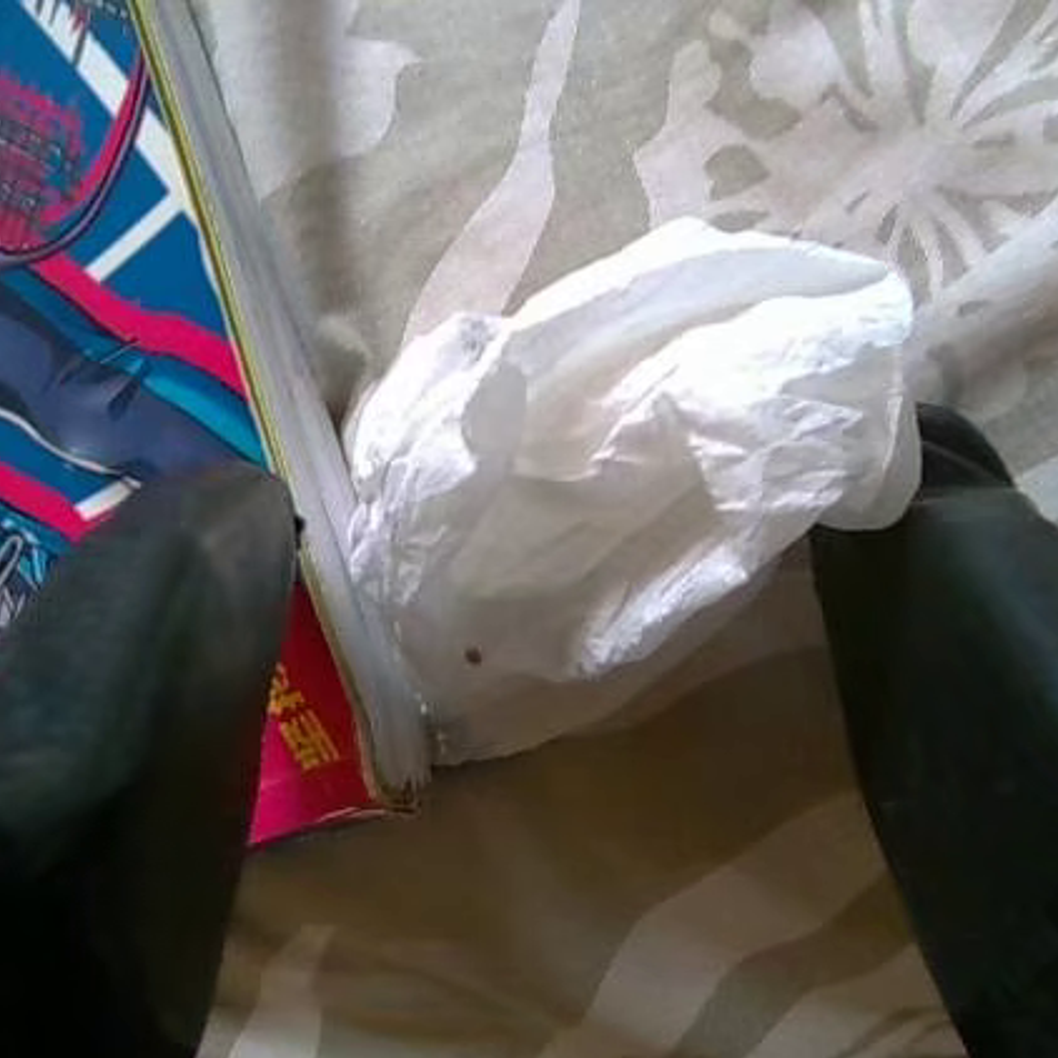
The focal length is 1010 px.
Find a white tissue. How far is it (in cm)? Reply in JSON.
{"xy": [587, 465], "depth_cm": 7.9}
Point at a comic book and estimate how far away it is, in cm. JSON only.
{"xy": [16, 314], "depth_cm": 11.1}
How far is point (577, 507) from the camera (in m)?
0.08
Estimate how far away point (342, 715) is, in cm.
10.1
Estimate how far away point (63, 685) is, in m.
0.06
